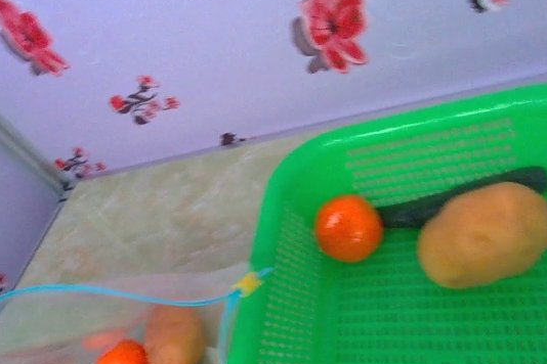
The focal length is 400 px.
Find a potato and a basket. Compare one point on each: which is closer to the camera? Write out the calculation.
Potato: pixel (489, 233), depth ≈ 27.5 cm
Basket: pixel (286, 300), depth ≈ 33.1 cm
Comparison: 27.5 < 33.1
Closer: potato
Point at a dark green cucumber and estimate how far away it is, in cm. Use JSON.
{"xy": [415, 212], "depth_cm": 36.1}
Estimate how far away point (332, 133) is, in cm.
36.5
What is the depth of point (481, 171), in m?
0.341
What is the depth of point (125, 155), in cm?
72.4
